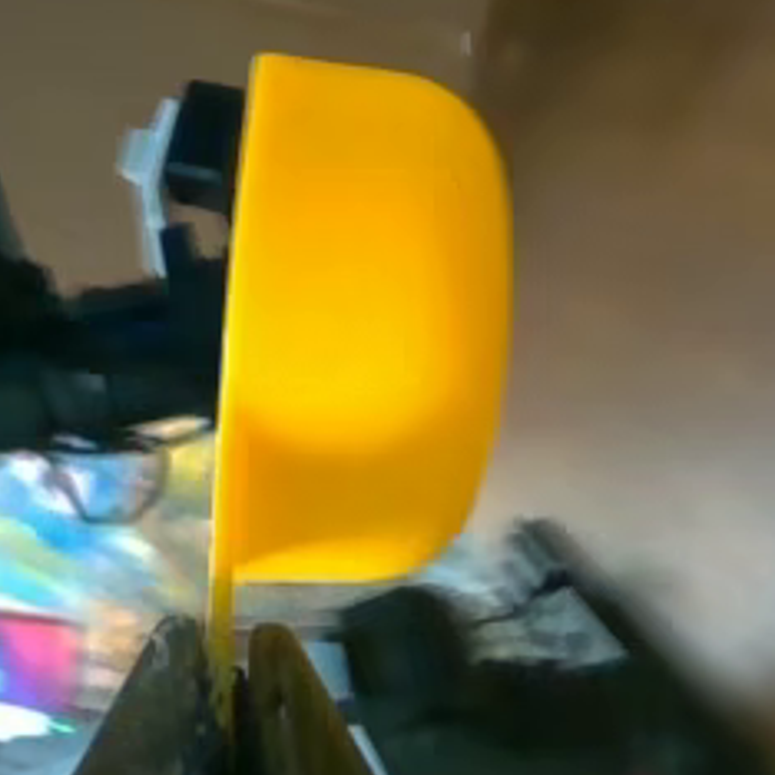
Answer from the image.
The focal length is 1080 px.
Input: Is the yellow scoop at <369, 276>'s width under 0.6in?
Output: No
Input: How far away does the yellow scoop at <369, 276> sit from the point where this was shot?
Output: Depth: 100mm.
